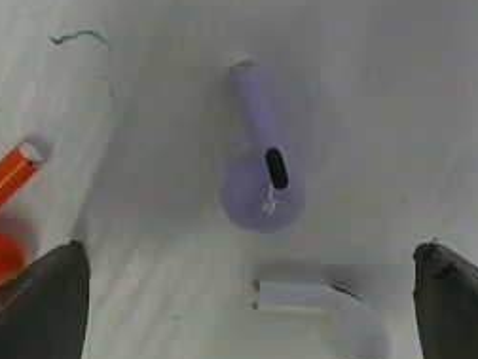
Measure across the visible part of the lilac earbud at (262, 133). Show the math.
Real size ≈ 2.9 cm
Edge pixels: (262, 78), (262, 230)
Size in pixels = 230 - 78 = 152 px
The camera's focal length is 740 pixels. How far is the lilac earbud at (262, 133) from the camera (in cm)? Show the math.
Distance = focal length × real size / size in pixels = 740 × 2.9 / 152 = 14.1 cm
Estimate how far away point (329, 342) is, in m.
0.16
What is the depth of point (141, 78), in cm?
13.9
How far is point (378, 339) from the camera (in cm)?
15.8
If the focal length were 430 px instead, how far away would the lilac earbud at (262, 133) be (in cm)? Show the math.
Distance = focal length × real size / size in pixels = 430 × 2.9 / 152 = 8.2 cm
